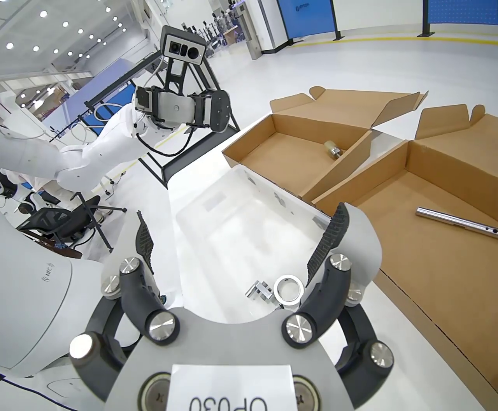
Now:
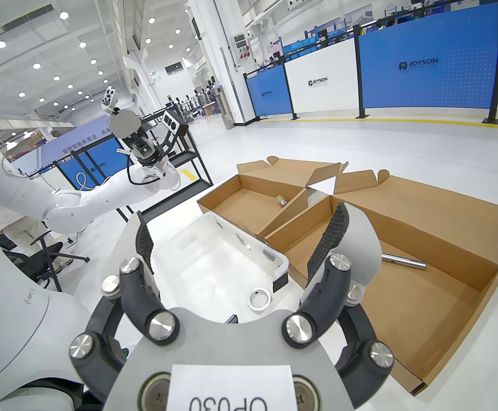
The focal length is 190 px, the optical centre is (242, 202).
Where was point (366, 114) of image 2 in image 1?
[431, 31]
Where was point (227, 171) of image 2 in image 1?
[257, 112]
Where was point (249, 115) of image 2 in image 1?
[280, 38]
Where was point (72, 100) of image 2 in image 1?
[85, 46]
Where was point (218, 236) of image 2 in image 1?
[251, 194]
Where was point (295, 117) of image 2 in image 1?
[338, 37]
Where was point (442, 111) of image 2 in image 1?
out of view
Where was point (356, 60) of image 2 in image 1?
out of view
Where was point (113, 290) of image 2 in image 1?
on the gripper
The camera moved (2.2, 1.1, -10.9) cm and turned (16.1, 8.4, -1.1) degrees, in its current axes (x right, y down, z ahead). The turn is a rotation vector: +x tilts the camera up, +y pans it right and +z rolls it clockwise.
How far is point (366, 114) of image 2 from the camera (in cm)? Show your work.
Same point in image 1: (431, 31)
Lens distortion: too large to triangulate
Estimated depth: about 275.6 cm
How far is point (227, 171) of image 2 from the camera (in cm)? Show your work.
Same point in image 1: (257, 112)
Lens distortion: small
Corrected for the turn = (257, 112) rotated by (-16.1, -8.4, 1.1) degrees = (230, 171)
Parallax in x = 230 - 227 = 3 px, too small to triangulate
Estimated depth: about 269.9 cm
